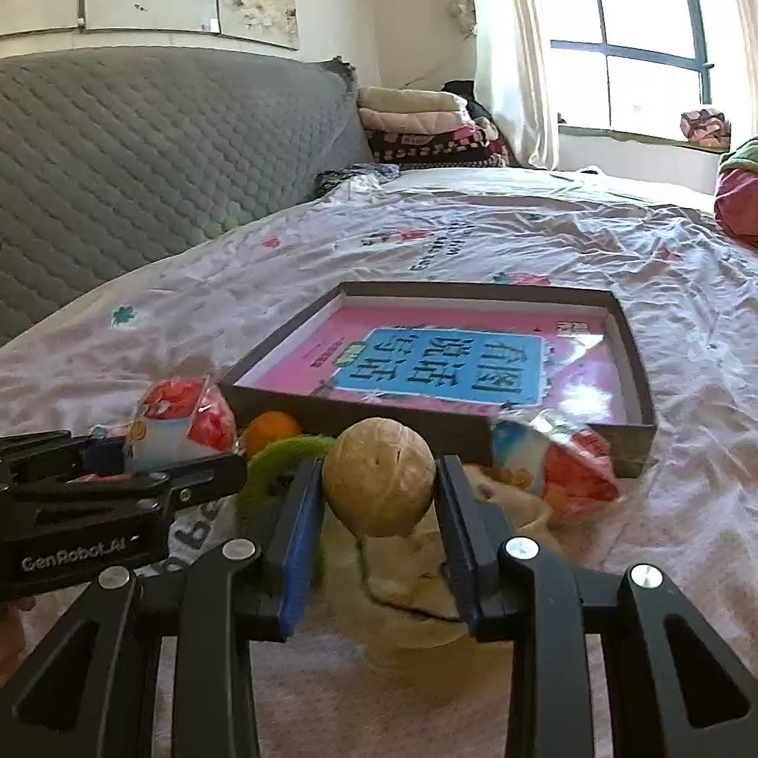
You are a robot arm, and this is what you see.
**Question:** Let's figure out how wide the ball near column 380, row 467 is. Use centimeters. A rough figure will do.
**Answer:** 3 centimeters

**Question:** For this image, determine the depth of the ball near column 380, row 467.
A: 11 centimeters
B: 20 centimeters
C: 6 centimeters
**Answer:** A: 11 centimeters

**Question:** Along the viewing direction, how far away is the box?
A: 53 centimeters
B: 36 centimeters
C: 80 centimeters
D: 119 centimeters
**Answer:** B: 36 centimeters

